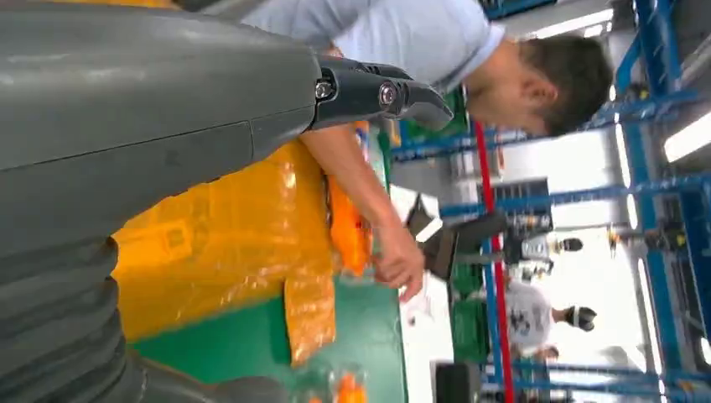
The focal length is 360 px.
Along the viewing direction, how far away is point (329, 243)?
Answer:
23.5 in
